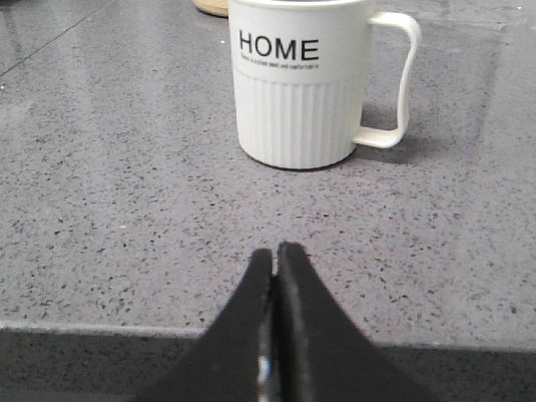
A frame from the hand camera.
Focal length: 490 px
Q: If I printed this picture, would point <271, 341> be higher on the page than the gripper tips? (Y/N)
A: N.
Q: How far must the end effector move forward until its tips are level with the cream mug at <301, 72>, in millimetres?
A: 145 mm more.
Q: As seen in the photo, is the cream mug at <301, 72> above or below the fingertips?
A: The cream mug at <301, 72> appears above the fingertips in the photo.
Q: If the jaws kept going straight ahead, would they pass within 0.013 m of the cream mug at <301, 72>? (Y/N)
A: N
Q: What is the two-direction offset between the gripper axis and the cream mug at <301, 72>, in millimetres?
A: It's 10 mm to the right and 22 mm up.
